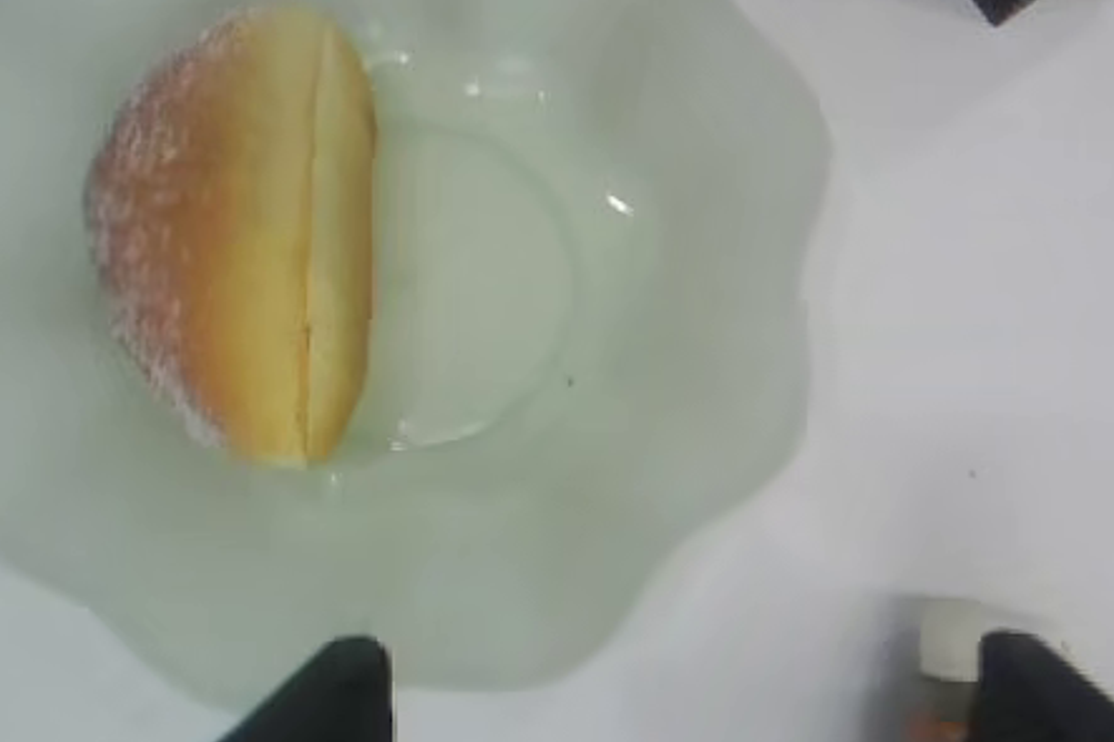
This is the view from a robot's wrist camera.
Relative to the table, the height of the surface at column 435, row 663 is 0.0 inches.
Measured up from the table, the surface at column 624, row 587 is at 0.0 inches.
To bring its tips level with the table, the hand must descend 8.6 inches.
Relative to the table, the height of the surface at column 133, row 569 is 1.7 inches.
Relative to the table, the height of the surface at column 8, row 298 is 1.6 inches.
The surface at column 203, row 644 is 1.6 inches above the table.
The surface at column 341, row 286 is 1.8 inches above the table.
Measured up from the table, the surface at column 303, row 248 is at 2.1 inches.
